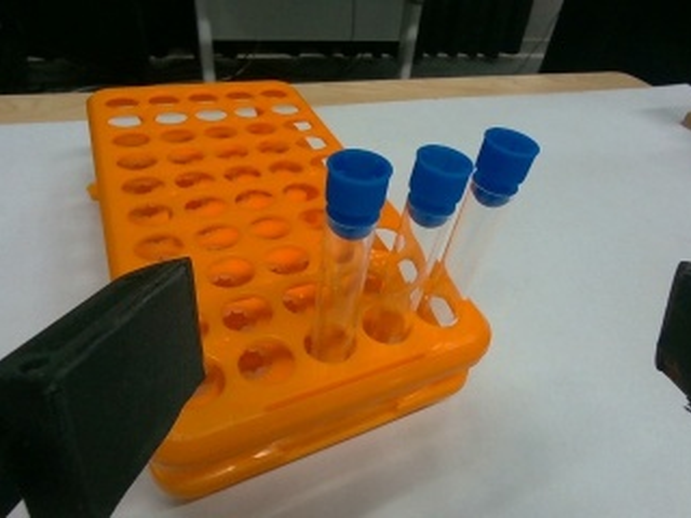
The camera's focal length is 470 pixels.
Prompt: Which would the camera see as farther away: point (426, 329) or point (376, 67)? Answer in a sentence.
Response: Point (376, 67) is the more distant one.

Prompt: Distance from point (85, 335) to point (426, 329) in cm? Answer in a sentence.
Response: The distance is about 12.7 centimeters.

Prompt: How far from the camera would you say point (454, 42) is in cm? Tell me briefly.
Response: Approximately 238.3 centimeters.

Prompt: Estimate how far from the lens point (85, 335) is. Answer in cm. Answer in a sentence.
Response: It's about 6.4 centimeters away.

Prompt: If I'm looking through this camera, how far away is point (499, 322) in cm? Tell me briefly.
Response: Roughly 24.3 centimeters from the viewpoint.

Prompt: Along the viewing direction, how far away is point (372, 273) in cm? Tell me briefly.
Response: Roughly 19.4 centimeters from the viewpoint.

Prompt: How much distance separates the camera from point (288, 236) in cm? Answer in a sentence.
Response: It's 20.6 centimeters away.

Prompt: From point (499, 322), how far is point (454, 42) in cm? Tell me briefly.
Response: ~248.1 centimeters

